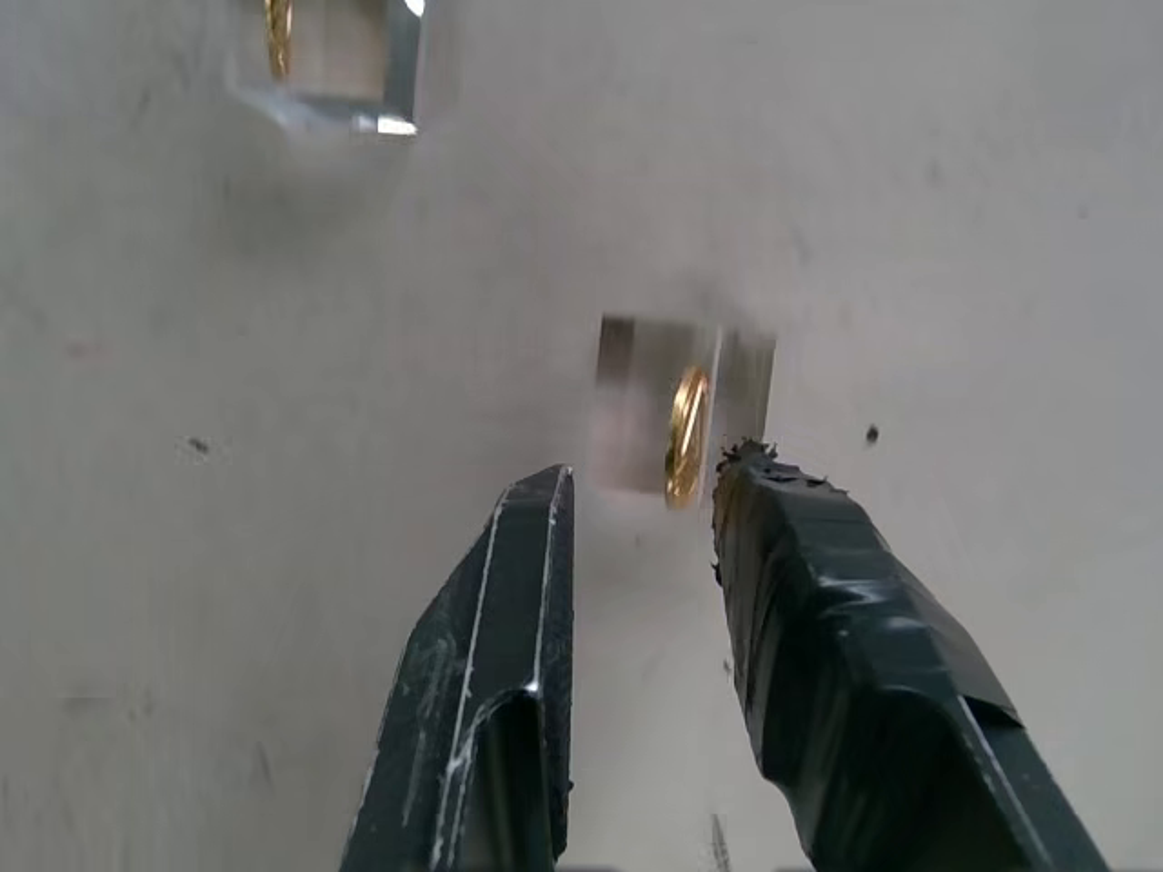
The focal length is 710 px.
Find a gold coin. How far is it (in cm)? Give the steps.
Location: (687, 409)
Edges: (678, 508), (695, 367)
Size in pixels = √((695 − 678)² + (508 − 367)²) = 142 px
Physical size ≈ 2.4 cm
Depth = focal length × physical size / size in pixels = 710 × 2.4 / 142 = 12.0 cm
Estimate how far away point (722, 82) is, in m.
0.123
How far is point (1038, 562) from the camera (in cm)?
12.8
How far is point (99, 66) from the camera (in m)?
0.132
